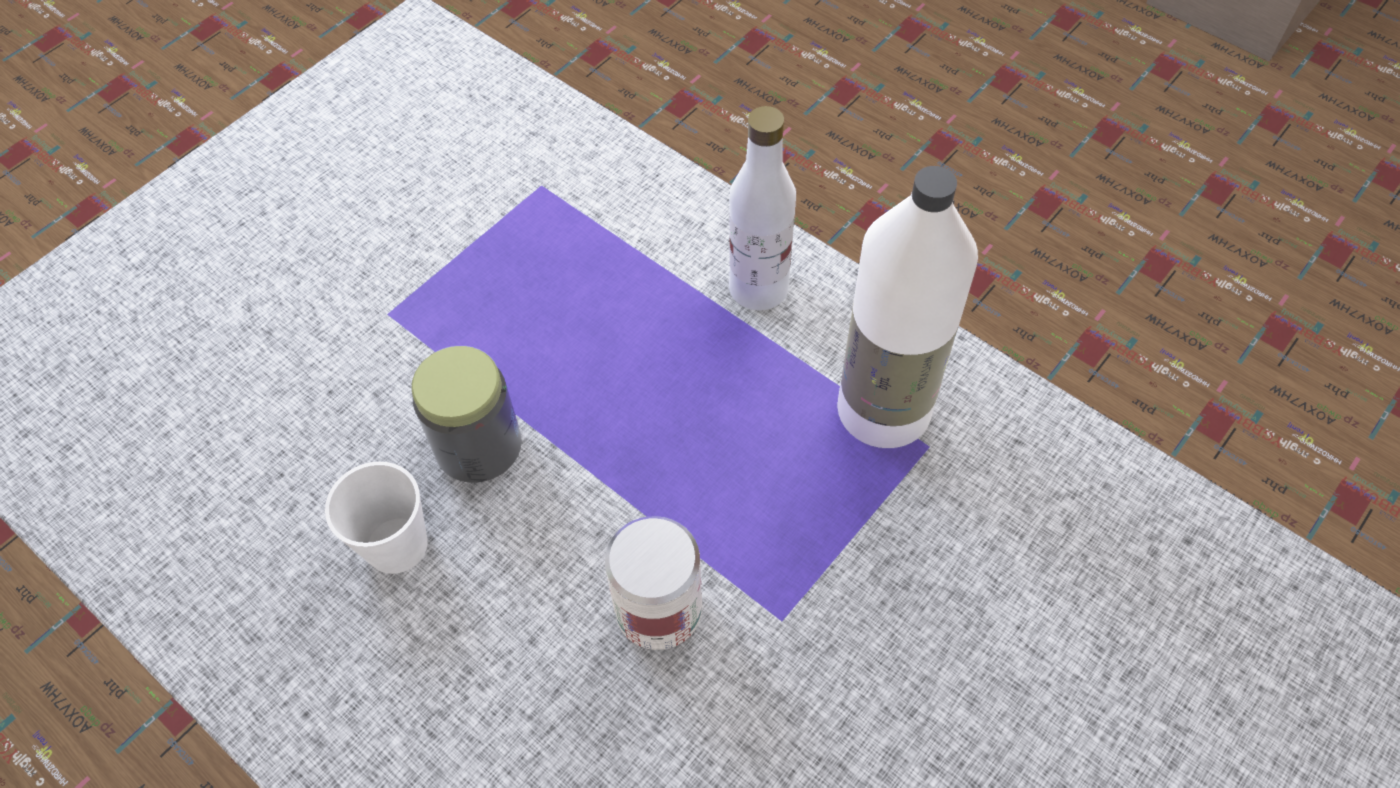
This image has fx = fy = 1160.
The image puts the jar seen at column 466, row 413 at a depth of 96.2 cm.
The z-distance from the camera to the cup seen at column 379, row 515 is 102.3 cm.
The point at column 853, row 567 has a depth from the camera of 100.7 cm.
distance from the cup seen at column 379, row 515 to the point at column 412, row 549 is roughly 6.0 cm
distance from the jar seen at column 466, row 413 to the bottle seen at column 906, row 313 is roughly 36.7 cm
The point at column 1312, row 510 and the point at column 726, row 782 differ in depth, and the closer of them is the point at column 726, row 782.
